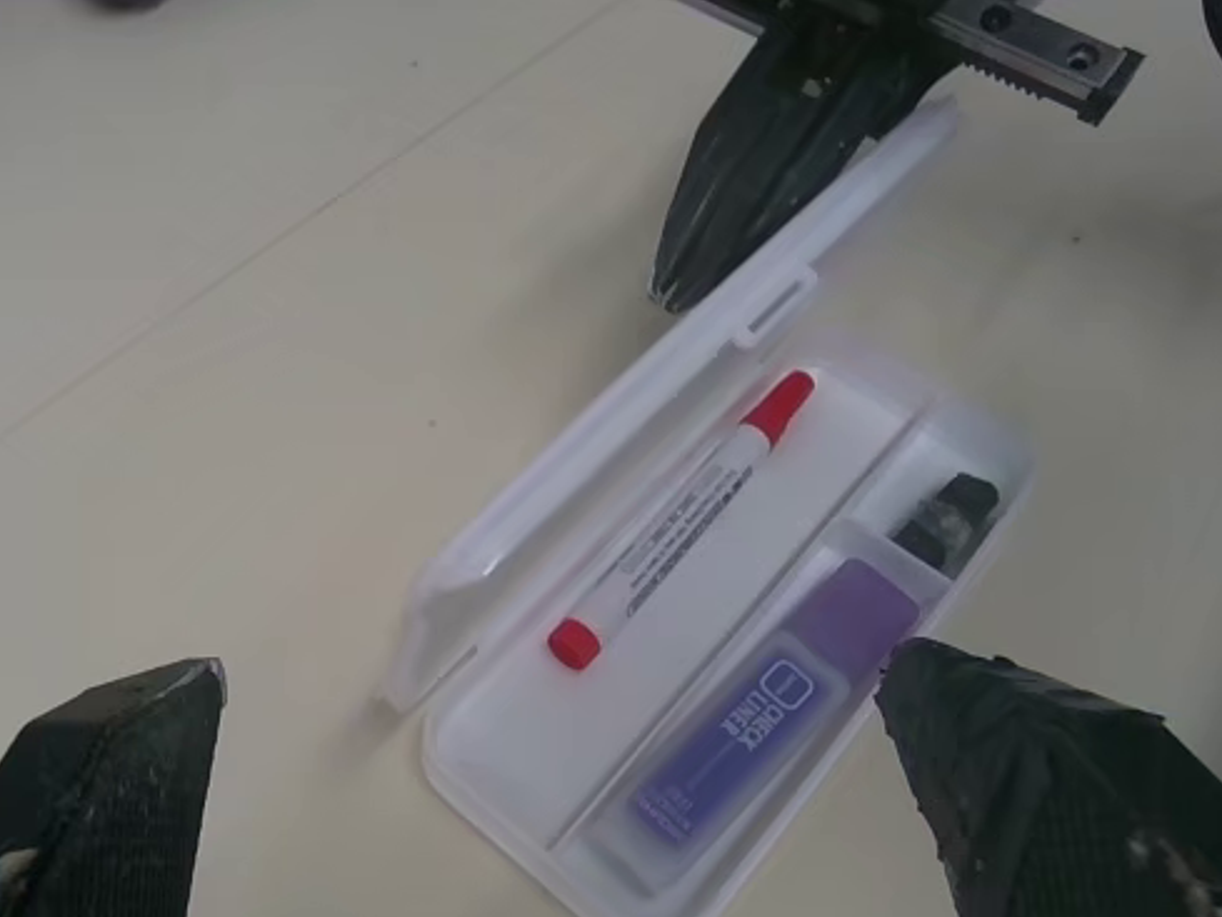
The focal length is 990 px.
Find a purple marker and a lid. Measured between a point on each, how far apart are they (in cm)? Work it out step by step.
Purple marker: pixel (853, 620), depth: about 26.2 cm
Lid: pixel (763, 303), depth: about 20.4 cm
Offset in the image plane: about 7.9 cm
Depth offset = 26.2 - 20.4 = 5.8 cm
Straight-line distance = sqrt(offset in the image plane^2 + depth offset^2) = sqrt(7.9^2 + 5.8^2) = 9.8 cm
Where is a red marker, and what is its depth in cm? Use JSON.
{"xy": [618, 595], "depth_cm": 27.2}
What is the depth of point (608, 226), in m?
0.353
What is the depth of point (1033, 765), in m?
0.077
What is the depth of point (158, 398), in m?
0.316
